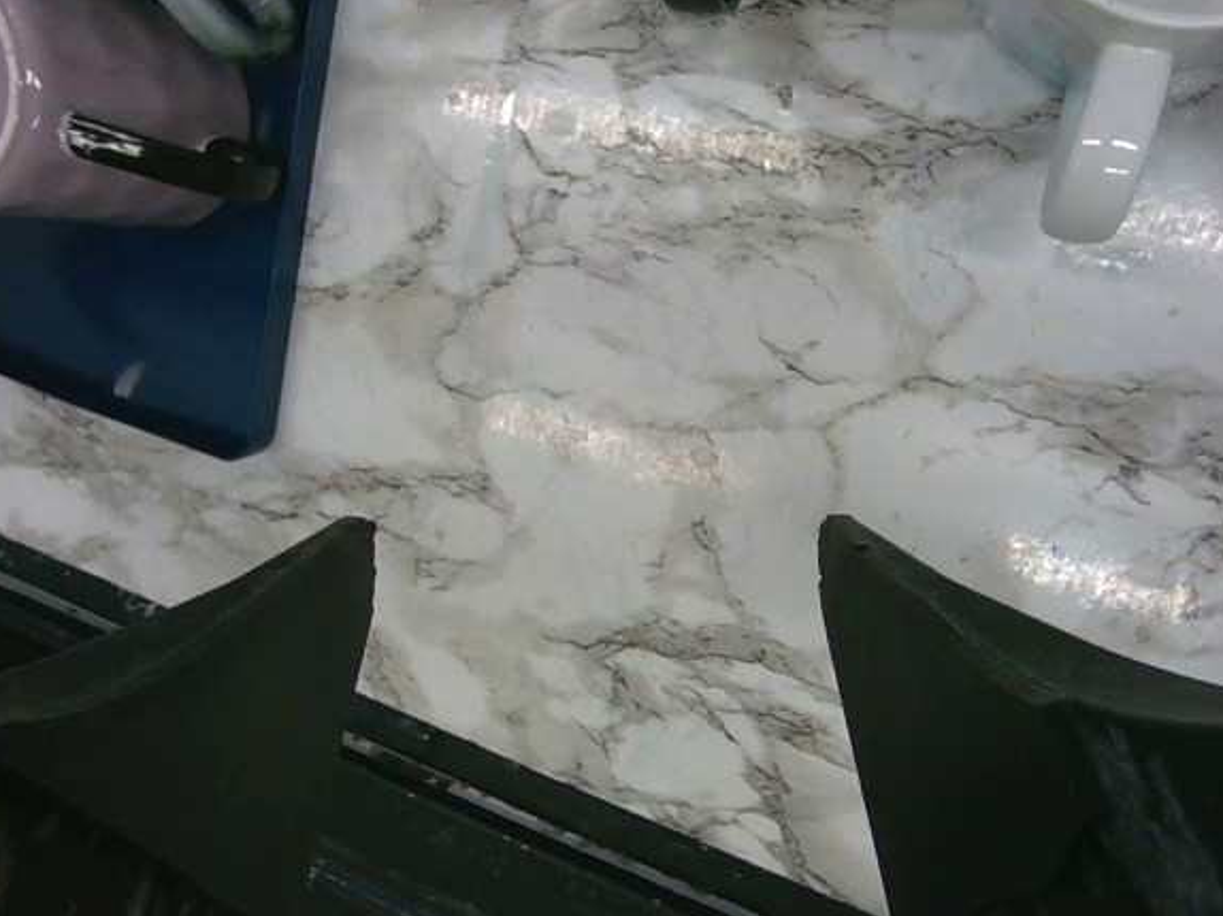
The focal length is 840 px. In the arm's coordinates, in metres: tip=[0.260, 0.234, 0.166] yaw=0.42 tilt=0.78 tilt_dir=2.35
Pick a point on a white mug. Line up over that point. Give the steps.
White mug: at (1106, 1)
Where the gripper would land: (751, 420)
Gap right in the picture ≈ 0.086 m
Gap up in the picture ≈ 0.099 m
Picture right, in the arm's axes = (cos(yaw), sin(yaw)) = (cos(0.42), sin(0.42)) = (0.913, 0.408)
Picture up, in the arm's axes = (-sin(yaw), cos(yaw)) = (-0.408, 0.913)
Move = gap right * picture right + gap up * picture up = 0.086 * (0.913, 0.408) + 0.099 * (-0.408, 0.913) = (0.038, 0.125) m
New position = tip + move = (0.260, 0.234) + (0.038, 0.125) = (0.298, 0.359) m
Distance to move = sqrt(0.038^2 + 0.125^2) = 0.131 m
Lined up before the move (within 0.02 m)? 0.131 >= 0.02, so no
